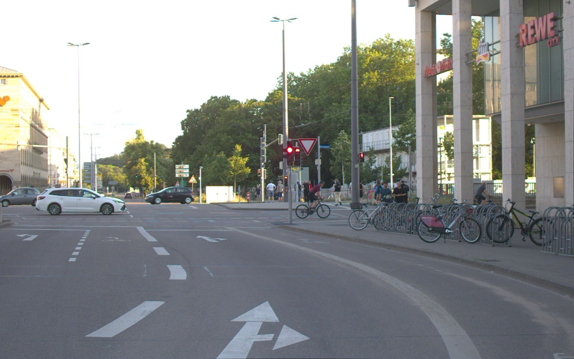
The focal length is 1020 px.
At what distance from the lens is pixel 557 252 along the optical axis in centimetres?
2189

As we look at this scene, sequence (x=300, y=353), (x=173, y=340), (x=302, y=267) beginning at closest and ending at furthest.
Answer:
(x=300, y=353) → (x=173, y=340) → (x=302, y=267)

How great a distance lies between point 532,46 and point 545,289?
2180cm

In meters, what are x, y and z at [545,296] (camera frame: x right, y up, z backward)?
(3.43, -1.58, -13.50)

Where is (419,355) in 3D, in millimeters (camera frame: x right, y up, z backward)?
(1127, -1489, -8573)

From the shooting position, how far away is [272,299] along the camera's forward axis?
12.7 metres

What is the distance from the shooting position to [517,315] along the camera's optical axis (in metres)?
11.3

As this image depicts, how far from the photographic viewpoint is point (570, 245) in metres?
21.1

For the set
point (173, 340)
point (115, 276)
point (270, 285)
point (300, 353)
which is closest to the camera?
point (300, 353)

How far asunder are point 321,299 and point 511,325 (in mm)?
2961

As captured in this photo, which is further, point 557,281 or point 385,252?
point 385,252

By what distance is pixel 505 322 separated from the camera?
421 inches

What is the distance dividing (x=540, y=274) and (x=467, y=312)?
4.70 m

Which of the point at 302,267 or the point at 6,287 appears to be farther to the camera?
the point at 302,267

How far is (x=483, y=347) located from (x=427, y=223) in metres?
17.2

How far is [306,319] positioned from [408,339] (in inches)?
63.6

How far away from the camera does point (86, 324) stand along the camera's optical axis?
399 inches

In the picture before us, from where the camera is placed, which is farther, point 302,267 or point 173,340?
point 302,267

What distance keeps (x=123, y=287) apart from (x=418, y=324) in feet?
16.2

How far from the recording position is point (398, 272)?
17.3 m

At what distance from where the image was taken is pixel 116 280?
14.9 metres

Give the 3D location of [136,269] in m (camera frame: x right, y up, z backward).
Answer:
(-2.45, -1.54, -16.87)

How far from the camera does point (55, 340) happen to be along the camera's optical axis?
9.06 metres
